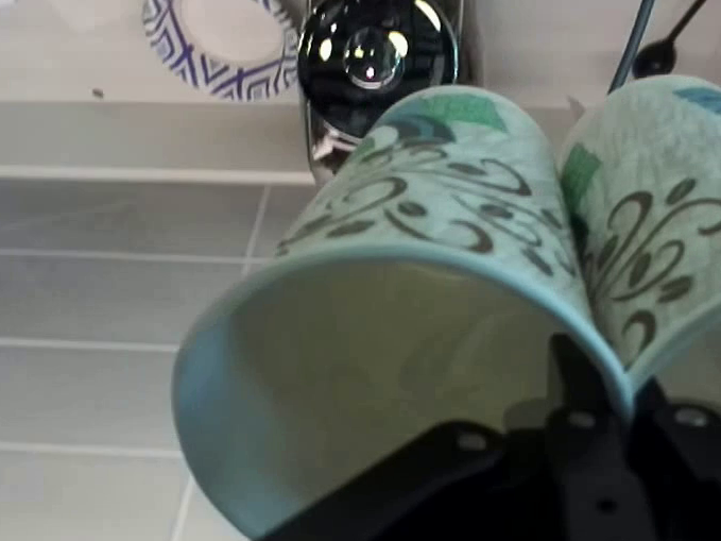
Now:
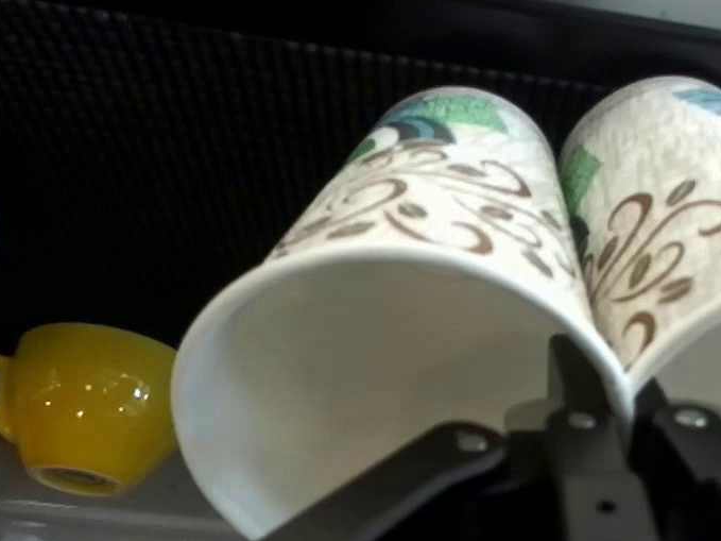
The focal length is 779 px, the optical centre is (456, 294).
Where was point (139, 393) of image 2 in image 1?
out of view
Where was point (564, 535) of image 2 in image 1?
on the gripper
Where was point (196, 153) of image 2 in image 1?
out of view
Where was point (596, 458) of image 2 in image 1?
on the gripper
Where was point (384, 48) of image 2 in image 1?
out of view
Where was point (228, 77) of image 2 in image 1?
out of view
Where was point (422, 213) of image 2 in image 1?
moved
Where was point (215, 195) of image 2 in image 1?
out of view
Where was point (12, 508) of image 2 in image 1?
out of view
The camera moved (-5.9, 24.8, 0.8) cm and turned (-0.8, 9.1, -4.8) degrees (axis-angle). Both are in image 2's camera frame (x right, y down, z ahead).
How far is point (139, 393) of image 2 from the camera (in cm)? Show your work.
Same point in image 1: out of view, so can't triangulate
Estimated depth ≈ 37.6 cm
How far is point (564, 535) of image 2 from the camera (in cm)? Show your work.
Same point in image 1: it moves with the camera, so can't triangulate
Estimated depth ≈ 9.2 cm
